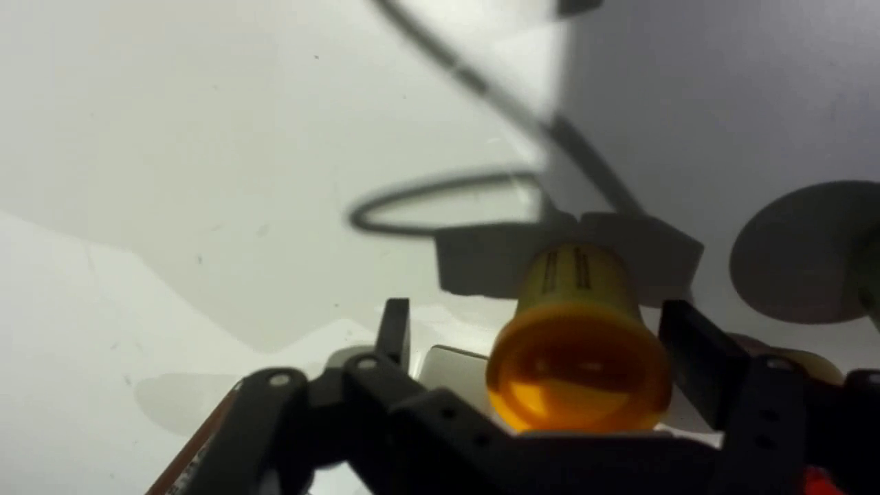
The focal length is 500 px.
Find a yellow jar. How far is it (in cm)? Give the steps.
Pixel: (579, 339)
Edges: (496, 337), (656, 337)
Size in the image = 656 − 496 = 160 px
Real size ≈ 4.4 cm
Distance = focal length × real size / size in the image = 500 × 4.4 / 160 = 13.8 cm
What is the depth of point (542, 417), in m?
0.15
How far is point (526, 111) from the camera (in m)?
0.16
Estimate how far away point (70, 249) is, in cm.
24.4
